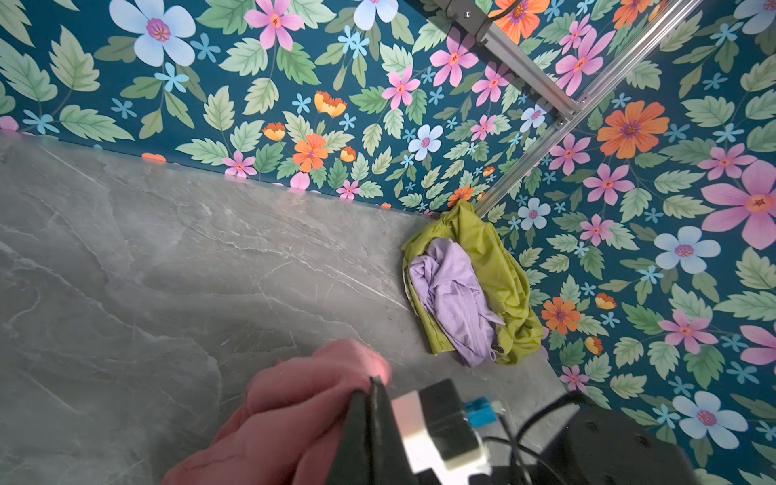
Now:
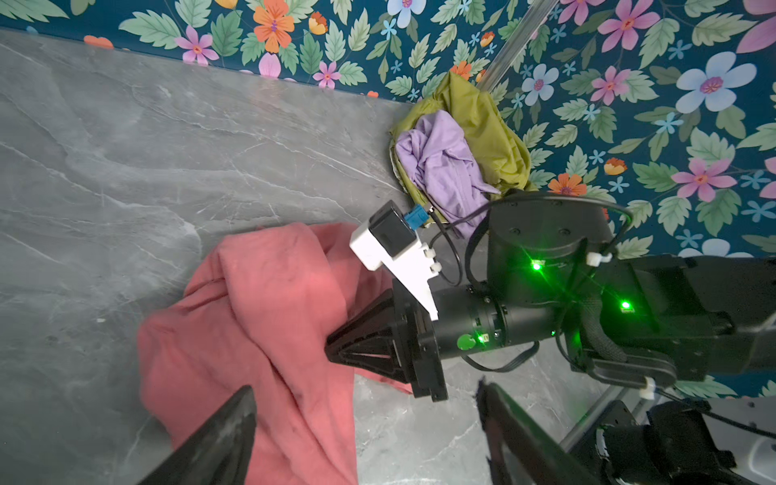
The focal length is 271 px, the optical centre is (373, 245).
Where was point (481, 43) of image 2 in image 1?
[484, 173]
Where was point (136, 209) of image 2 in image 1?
[163, 342]
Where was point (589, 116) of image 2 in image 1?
[579, 252]
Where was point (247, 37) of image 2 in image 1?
[285, 160]
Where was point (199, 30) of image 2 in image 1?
[245, 154]
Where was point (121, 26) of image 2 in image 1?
[178, 147]
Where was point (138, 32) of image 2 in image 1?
[192, 152]
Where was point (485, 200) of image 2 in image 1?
[490, 329]
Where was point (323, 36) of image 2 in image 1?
[350, 163]
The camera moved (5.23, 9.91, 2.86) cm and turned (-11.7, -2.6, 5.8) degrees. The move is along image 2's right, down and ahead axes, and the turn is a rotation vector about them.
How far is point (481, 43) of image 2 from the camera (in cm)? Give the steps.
Match in image 1: (484, 173)
Lens distortion: small, but non-square pixels can throw off triangulation
Estimated depth ≈ 69.2 cm
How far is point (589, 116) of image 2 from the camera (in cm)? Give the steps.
Match in image 1: (579, 252)
Lens distortion: small, but non-square pixels can throw off triangulation
Estimated depth ≈ 61.7 cm
